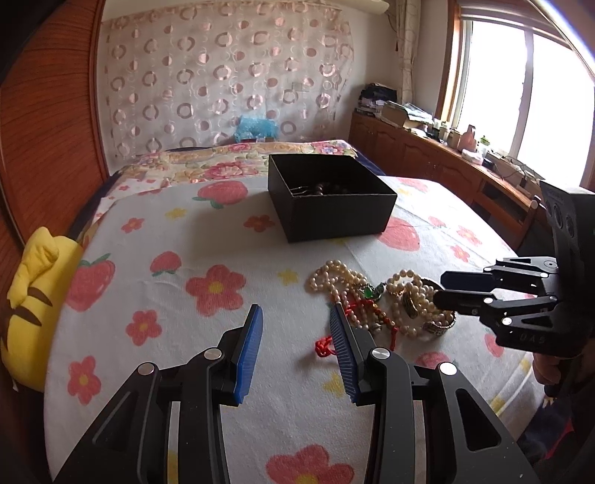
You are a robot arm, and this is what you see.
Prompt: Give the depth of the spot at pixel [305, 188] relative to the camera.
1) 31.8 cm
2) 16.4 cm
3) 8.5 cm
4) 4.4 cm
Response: 1

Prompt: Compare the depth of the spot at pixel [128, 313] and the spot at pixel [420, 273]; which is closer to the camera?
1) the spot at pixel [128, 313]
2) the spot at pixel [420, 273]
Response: 1

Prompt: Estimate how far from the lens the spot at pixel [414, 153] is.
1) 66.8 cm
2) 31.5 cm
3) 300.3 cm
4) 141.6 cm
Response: 4

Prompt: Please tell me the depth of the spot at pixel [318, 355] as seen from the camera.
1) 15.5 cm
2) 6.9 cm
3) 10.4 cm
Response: 1

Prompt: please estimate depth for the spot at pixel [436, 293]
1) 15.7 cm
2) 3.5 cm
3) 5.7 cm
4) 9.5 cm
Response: 1

